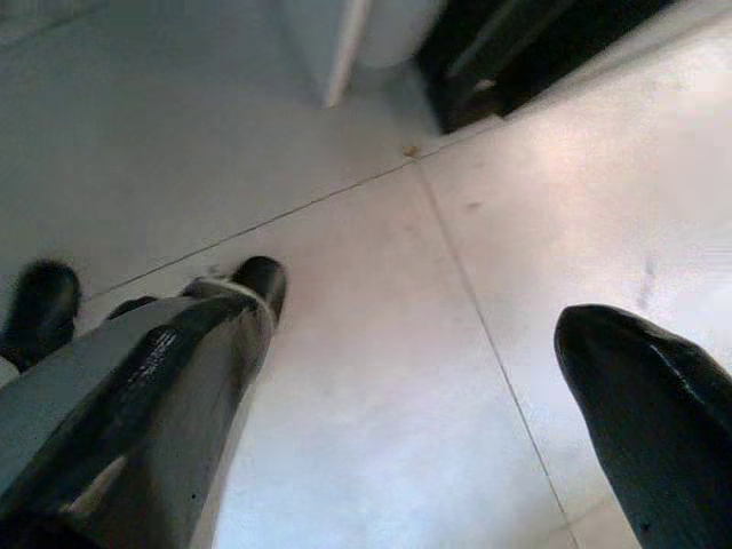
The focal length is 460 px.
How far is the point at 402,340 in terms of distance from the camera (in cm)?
63.3

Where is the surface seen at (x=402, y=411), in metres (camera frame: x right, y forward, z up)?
(0.051, 0.639, -0.195)

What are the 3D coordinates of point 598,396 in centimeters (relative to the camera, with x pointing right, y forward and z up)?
(4.4, 8.7, -2.4)

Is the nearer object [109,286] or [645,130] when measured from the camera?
[109,286]

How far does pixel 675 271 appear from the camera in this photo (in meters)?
0.71

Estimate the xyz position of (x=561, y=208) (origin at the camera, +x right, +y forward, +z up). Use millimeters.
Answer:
(286, 666, 91)

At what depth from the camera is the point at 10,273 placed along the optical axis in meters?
0.56

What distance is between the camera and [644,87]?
0.70 metres

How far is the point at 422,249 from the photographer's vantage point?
24.94 inches

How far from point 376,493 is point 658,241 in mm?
566

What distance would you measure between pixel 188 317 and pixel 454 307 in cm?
58.5

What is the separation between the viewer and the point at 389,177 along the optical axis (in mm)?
622

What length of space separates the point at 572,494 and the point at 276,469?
447 millimetres

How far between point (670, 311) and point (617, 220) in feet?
0.56

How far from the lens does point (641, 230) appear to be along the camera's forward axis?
2.279 ft

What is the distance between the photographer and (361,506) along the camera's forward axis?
64.0cm

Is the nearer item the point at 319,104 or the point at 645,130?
the point at 319,104

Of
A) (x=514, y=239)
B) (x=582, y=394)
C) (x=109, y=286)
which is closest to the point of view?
(x=582, y=394)

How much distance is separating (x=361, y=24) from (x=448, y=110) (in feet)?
0.74

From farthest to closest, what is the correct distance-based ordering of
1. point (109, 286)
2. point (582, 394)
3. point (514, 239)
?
point (514, 239) → point (109, 286) → point (582, 394)

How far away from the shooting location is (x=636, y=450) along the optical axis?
7.6 centimetres

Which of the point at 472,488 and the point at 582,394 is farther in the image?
the point at 472,488

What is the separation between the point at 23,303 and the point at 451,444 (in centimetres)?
58.1
